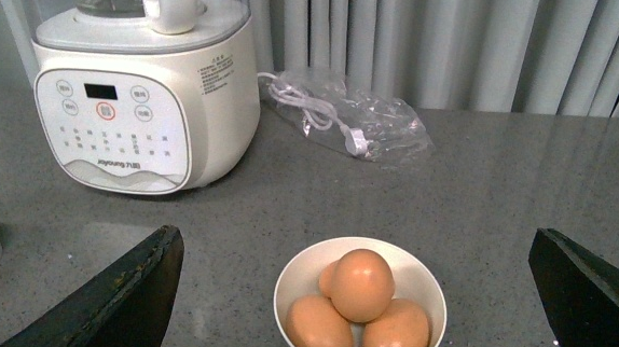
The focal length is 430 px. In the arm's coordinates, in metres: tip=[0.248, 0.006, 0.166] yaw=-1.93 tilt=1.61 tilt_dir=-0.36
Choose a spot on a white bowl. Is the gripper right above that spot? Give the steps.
White bowl: pixel (432, 310)
Spot straight below the gripper: below the image
Error right in the image ≈ 0.071 m
Error up in the image ≈ 0.133 m
Image right, in the arm's axes = (cos(yaw), sin(yaw)) = (cos(-1.93), sin(-1.93)) = (-0.352, -0.936)
Image up, in the arm's axes = (-sin(yaw), cos(yaw)) = (0.936, -0.352)
Move = error right × image right + error up × image up = 0.071 × (-0.352, -0.936) + 0.133 × (0.936, -0.352) = (0.099, -0.113) m
Target = tip + move = (0.248, 0.006) + (0.099, -0.113) = (0.347, -0.107) m
Distance to move = √(0.099² + (-0.113)²) = 0.150 m
Lined up (within 0.02 m)? 0.150 ≥ 0.02, so no
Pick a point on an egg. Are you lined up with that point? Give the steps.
Egg: pixel (361, 285)
Spot straight below the gripper: below the image
Error right in the image ≈ 0.018 m
Error up in the image ≈ 0.122 m
Image right, in the arm's axes = (cos(yaw), sin(yaw)) = (cos(-1.93), sin(-1.93)) = (-0.352, -0.936)
Image up, in the arm's axes = (-sin(yaw), cos(yaw)) = (0.936, -0.352)
Move = error right × image right + error up × image up = 0.018 × (-0.352, -0.936) + 0.122 × (0.936, -0.352) = (0.108, -0.060) m
Target = tip + move = (0.248, 0.006) + (0.108, -0.060) = (0.356, -0.054) m
Distance to move = √(0.108² + (-0.060)²) = 0.124 m
Lined up (within 0.02 m)? 0.124 ≥ 0.02, so no
